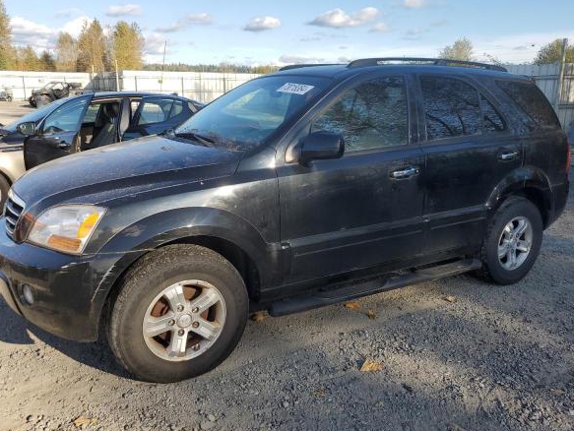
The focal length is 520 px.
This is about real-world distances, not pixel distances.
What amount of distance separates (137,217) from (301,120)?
4.03ft

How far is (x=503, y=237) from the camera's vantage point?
4.52m

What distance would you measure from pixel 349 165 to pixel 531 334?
182 cm

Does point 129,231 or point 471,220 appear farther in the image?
point 471,220

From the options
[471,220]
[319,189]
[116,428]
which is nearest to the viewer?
[116,428]

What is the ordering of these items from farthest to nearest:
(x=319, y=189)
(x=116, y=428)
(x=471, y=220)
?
1. (x=471, y=220)
2. (x=319, y=189)
3. (x=116, y=428)

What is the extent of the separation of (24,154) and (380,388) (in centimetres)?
571

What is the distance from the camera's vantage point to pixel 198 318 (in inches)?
121

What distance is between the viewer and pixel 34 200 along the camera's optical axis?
2976mm

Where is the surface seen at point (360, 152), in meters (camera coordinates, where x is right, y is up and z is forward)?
(0.51, 0.44, 3.58)

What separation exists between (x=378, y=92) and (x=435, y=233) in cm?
116

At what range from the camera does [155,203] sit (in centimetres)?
286

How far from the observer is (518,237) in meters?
4.62

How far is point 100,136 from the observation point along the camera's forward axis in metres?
7.09

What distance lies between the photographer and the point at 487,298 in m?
4.39

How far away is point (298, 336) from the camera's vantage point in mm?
3677

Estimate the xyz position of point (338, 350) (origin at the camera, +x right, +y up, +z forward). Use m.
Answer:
(0.34, -0.91, 3.47)

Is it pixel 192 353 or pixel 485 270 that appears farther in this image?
pixel 485 270

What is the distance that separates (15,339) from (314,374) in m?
2.09

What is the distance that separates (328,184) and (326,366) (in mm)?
1166

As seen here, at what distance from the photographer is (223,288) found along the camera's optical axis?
3084mm

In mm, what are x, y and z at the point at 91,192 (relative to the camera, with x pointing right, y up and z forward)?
(-1088, 129, 2876)

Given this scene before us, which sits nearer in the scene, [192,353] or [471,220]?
[192,353]
